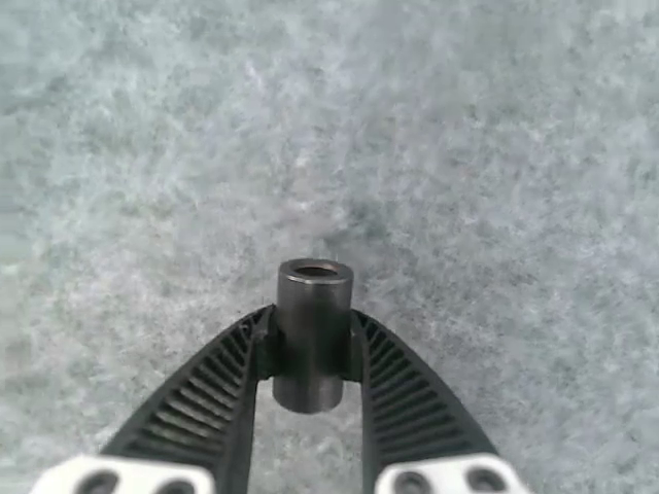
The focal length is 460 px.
- range to the spot at pixel (34, 42) (cm): 15.1
- the spot at pixel (600, 473) distance from lens (cm): 14.9
- nearest to cam (the spot at pixel (243, 379)|the spot at pixel (285, 456)): spot at pixel (243, 379)
- the spot at pixel (24, 238) range from camera (cm): 14.7
